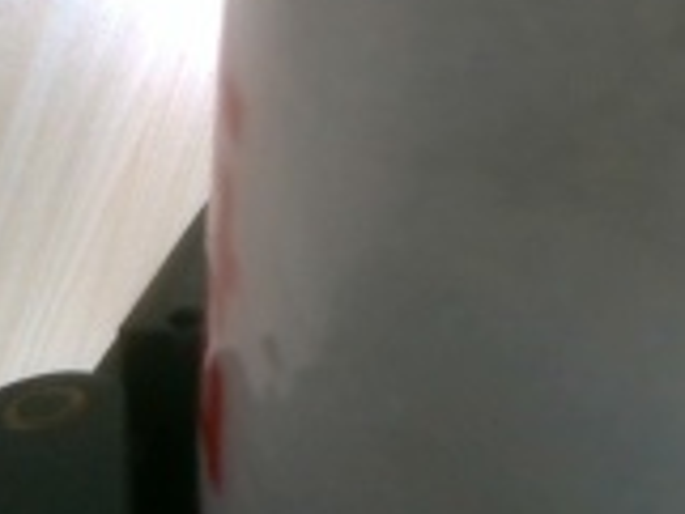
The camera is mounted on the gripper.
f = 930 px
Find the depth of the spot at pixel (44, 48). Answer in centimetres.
23.0 cm
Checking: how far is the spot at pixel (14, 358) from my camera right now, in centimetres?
27.6 cm
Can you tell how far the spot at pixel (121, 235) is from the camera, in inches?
12.0 in
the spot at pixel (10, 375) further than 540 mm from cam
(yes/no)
no
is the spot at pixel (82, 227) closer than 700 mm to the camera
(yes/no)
yes
